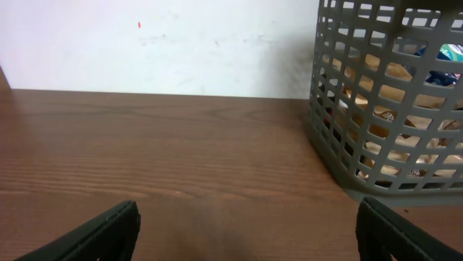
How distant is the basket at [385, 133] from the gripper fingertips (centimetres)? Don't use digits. twenty-five centimetres
